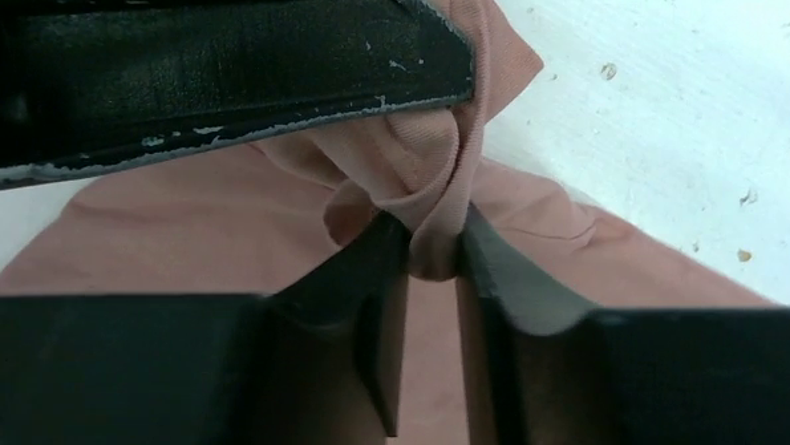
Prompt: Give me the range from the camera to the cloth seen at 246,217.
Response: 8.6 inches.

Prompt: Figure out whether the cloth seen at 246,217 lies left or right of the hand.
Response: Left.

